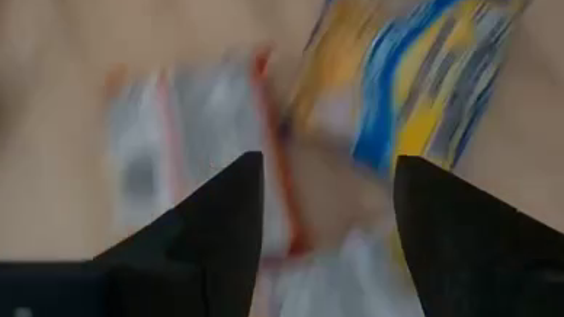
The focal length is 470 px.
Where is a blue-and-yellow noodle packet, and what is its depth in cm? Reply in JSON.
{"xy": [409, 41], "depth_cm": 26.8}
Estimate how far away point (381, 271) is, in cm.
23.9
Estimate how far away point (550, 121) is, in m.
0.270
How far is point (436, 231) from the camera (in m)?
0.083
